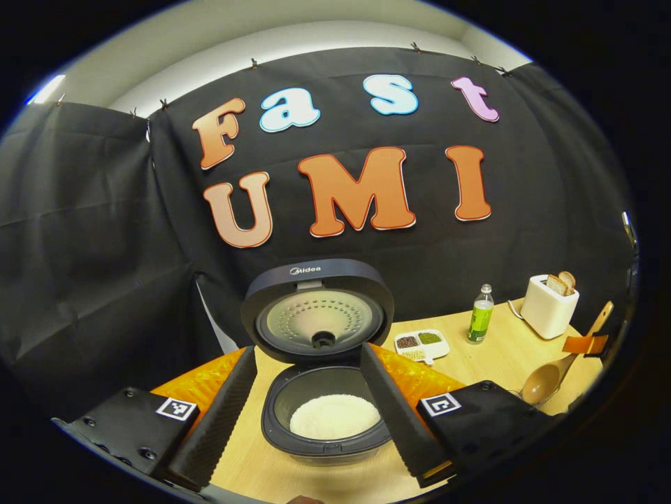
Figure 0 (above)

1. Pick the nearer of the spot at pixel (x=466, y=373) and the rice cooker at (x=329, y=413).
the rice cooker at (x=329, y=413)
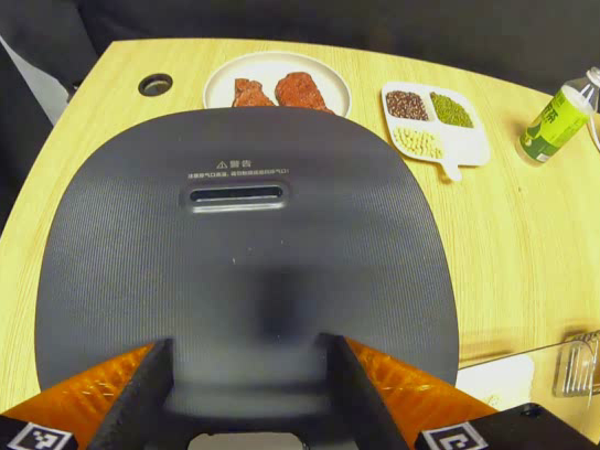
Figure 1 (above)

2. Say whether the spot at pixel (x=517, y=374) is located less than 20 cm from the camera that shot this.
no
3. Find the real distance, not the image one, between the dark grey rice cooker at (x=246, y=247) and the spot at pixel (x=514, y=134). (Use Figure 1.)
roughly 55.9 cm
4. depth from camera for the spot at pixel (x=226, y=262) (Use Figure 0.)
roughly 98.7 cm
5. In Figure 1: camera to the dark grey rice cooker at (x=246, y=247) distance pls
roughly 17.5 cm
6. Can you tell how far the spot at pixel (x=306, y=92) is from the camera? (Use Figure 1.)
roughly 49.8 cm
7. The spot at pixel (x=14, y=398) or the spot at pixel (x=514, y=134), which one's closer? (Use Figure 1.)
the spot at pixel (x=14, y=398)
